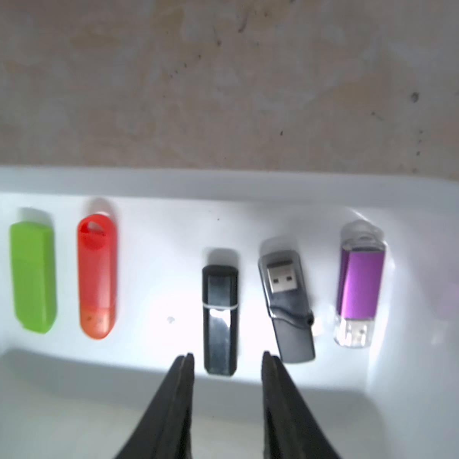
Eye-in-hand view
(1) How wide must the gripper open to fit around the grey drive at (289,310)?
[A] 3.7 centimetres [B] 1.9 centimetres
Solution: B
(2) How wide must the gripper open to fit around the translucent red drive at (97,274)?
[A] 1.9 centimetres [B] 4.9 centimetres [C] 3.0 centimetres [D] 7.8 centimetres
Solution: A
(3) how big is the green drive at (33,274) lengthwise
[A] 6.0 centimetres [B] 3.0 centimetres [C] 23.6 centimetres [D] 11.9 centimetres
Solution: A
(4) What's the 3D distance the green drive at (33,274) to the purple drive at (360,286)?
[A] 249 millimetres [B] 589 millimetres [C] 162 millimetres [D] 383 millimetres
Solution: C
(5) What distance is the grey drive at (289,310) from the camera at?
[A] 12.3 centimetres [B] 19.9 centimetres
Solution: A
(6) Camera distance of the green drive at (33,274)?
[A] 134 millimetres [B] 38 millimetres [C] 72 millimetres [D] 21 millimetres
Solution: A
